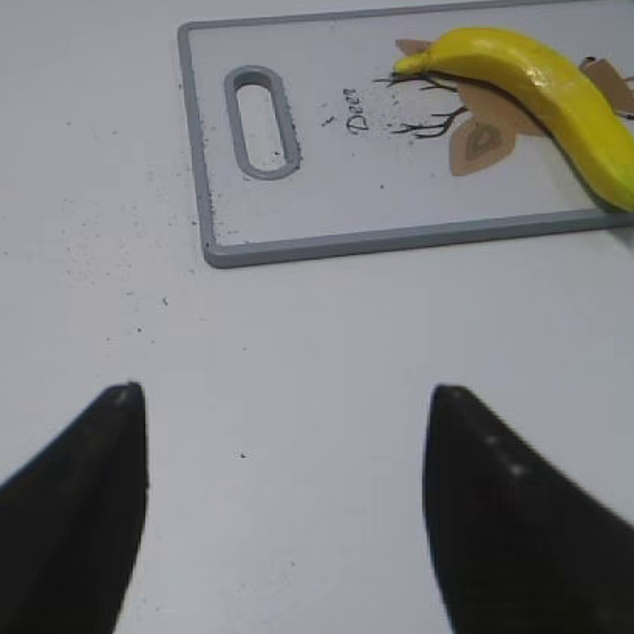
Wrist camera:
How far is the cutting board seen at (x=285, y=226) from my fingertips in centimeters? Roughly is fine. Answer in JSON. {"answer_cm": 33}
